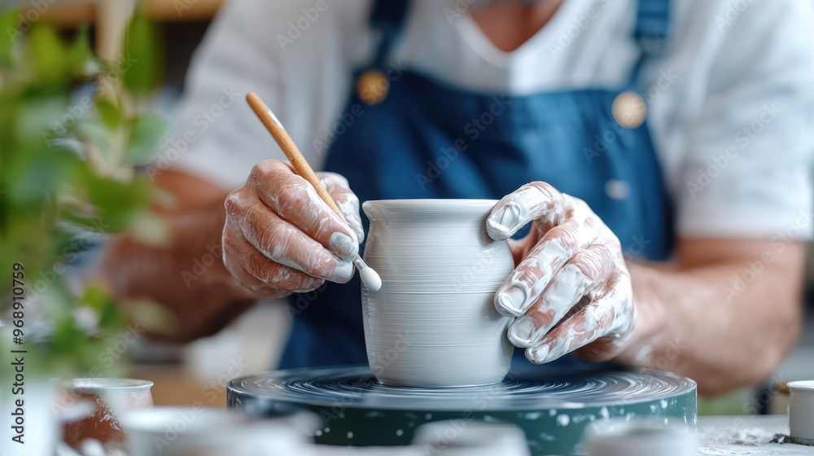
Along the camera's viewing axis, the paintbrush near column 308, row 177 is 70.1cm out.
The z-distance from the camera to the ceramic cup in foreground near column 435, row 294 is 65.8cm.
Of the spot at column 463, row 294 and the spot at column 663, row 186, the one sitting further away is the spot at column 663, row 186.
The direct distance between the ceramic cup in foreground near column 435, row 294 and the paintbrush near column 308, row 177 works out to 10.7cm.
When the spot at column 315, row 313 and the spot at column 32, row 70 are compared by camera distance, the farther is the spot at column 315, row 313.
The direct distance between the spot at column 463, row 294 and the spot at column 32, row 70 works out to 27.2cm.
